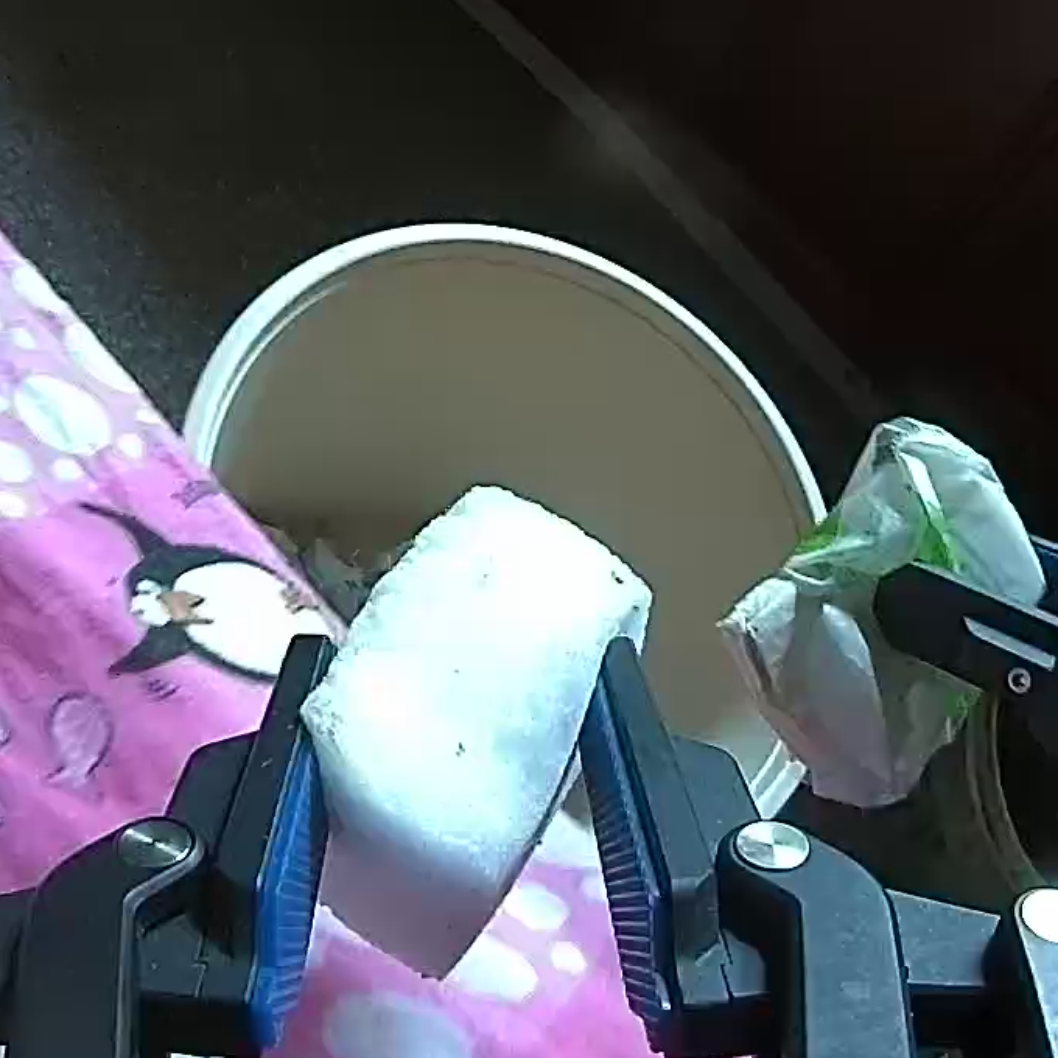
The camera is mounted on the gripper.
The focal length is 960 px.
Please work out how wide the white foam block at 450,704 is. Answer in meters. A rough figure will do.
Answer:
0.03 m
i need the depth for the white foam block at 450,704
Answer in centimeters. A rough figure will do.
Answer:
11 cm
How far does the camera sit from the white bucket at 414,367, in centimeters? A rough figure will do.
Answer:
44 cm
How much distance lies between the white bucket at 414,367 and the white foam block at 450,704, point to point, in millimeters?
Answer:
341 mm
